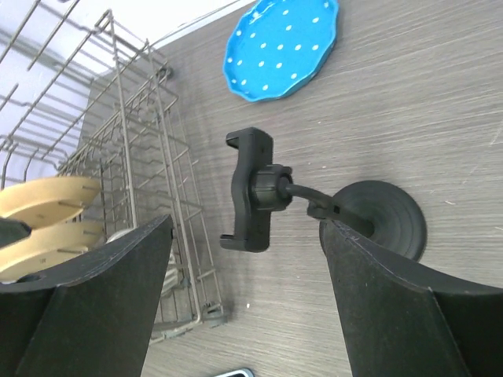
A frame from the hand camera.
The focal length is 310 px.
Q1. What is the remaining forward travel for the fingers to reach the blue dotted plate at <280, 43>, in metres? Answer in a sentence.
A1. In the pointing direction, the distance still to close between the jaws and the blue dotted plate at <280, 43> is 0.393m.

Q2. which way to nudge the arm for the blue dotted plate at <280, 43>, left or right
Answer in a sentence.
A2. In this image, the blue dotted plate at <280, 43> sits on the gripper's right.

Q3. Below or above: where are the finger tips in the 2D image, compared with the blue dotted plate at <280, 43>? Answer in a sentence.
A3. In the 2D image, the finger tips are below the blue dotted plate at <280, 43>.

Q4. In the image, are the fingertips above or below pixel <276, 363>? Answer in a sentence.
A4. In the image, the fingertips are above pixel <276, 363>.

